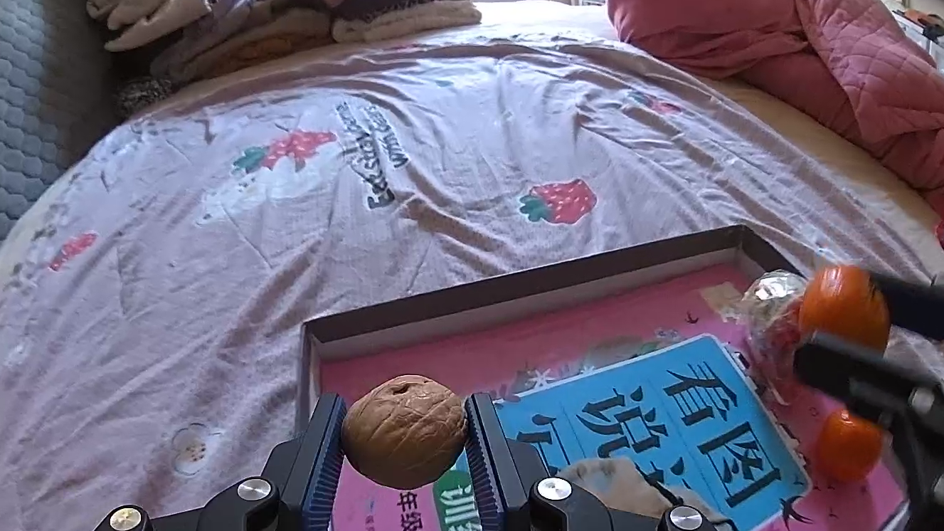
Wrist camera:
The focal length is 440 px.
the walnut width estimate (centimetres): 3.0
farthest of the bed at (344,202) and the tray: bed
